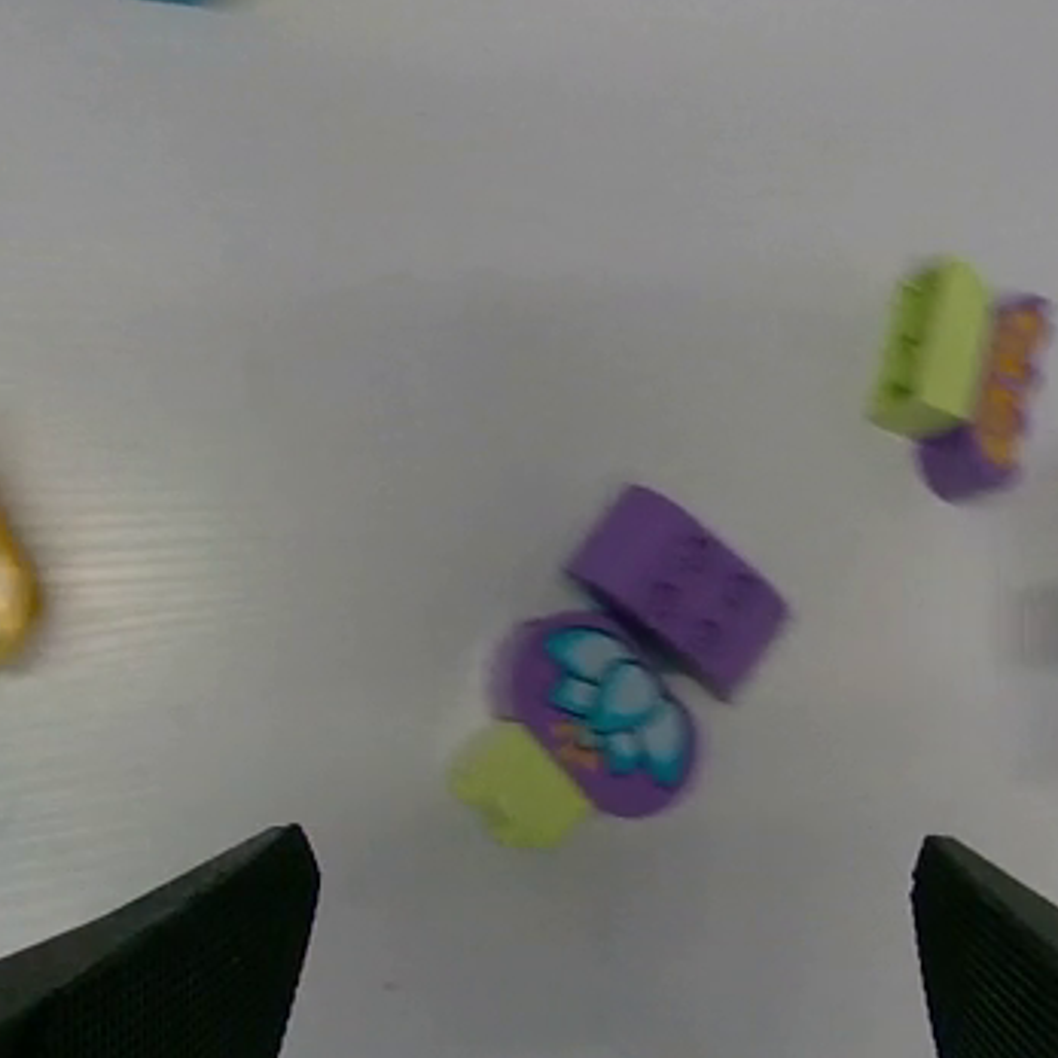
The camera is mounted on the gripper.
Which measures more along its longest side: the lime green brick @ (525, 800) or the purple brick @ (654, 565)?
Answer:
The purple brick, I'd say.
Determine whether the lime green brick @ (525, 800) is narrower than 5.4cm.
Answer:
Yep.
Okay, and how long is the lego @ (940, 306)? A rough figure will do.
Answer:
It's about 5cm long.
